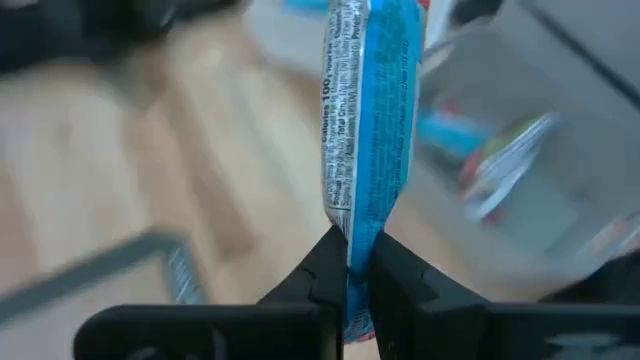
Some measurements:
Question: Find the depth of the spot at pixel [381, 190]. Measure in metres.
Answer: I'd say 0.091m.

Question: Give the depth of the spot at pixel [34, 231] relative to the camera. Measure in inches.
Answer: 10.9in from the camera.

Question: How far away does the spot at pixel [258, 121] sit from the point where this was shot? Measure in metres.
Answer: Looks like 0.329m.

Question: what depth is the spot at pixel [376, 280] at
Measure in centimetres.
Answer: The spot at pixel [376, 280] sits about 8.2cm away.

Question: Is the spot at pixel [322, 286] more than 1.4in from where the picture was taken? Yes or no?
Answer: yes

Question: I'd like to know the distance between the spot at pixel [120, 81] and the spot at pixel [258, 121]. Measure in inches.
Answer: Close to 6.3in.

